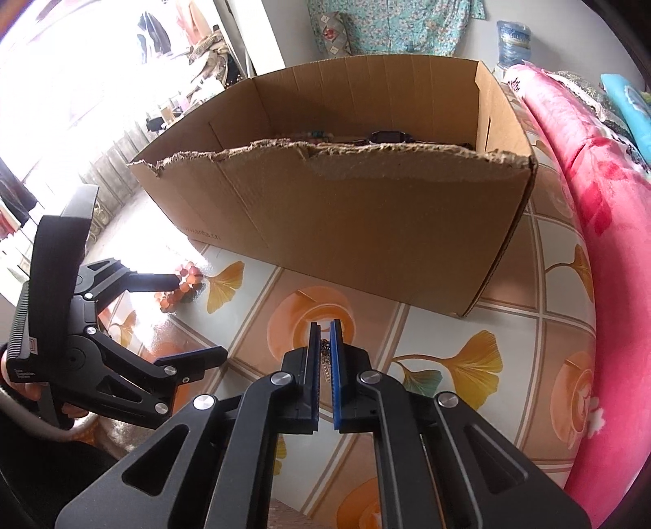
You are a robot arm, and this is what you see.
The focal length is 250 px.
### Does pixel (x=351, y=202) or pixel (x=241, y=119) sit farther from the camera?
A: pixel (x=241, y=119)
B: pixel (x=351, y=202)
A

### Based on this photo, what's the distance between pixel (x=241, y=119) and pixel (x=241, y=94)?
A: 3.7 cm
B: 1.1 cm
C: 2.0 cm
A

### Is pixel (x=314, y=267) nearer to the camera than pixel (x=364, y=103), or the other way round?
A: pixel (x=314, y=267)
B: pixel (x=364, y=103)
A

